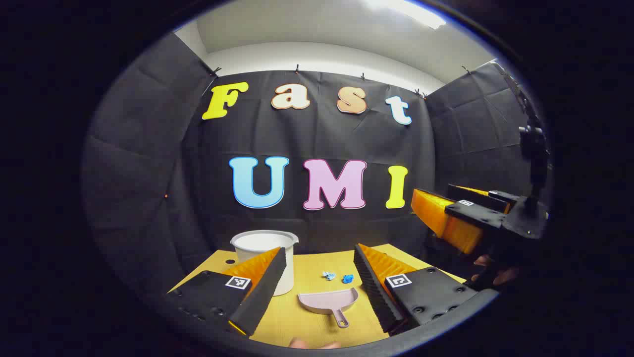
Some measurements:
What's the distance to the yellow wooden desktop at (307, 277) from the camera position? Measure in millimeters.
567
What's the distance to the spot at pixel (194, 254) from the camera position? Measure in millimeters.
667
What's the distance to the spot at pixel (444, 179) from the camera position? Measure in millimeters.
831
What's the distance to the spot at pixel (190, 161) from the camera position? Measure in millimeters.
737
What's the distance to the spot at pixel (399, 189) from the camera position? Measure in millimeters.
860
